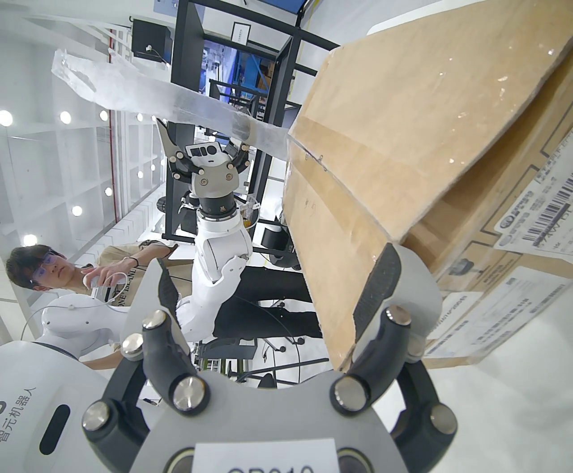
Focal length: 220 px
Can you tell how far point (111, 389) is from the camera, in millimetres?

Roughly 67 millimetres.

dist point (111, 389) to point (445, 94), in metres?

The distance is about 0.191 metres.

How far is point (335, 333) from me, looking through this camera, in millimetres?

It's roughly 147 millimetres from the lens.

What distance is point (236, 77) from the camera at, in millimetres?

Around 2993 millimetres.

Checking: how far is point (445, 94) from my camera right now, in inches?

Depth: 4.2 inches.

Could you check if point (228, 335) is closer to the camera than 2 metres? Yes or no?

yes

